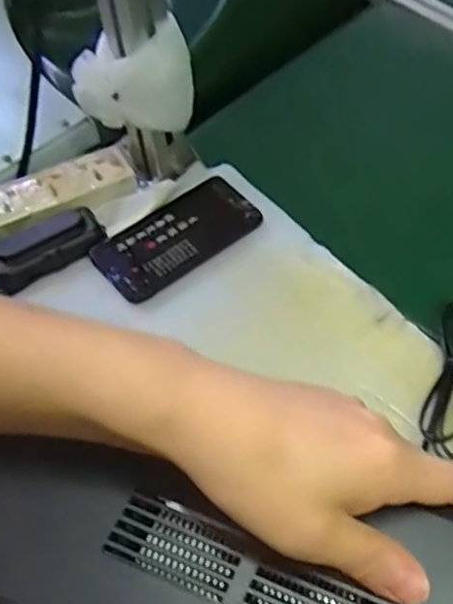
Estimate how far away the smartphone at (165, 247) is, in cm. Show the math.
Edges: (108, 281), (241, 195)
Physical size across the view ≈ 15.0 cm
Size in the image = sqrt((241 - 108)^2 + (281 - 195)^2) = 158 px
Focal length ≈ 660 px
Distance = focal length * physical size / size in the image = 660 * 15.0 / 158 = 62.7 cm
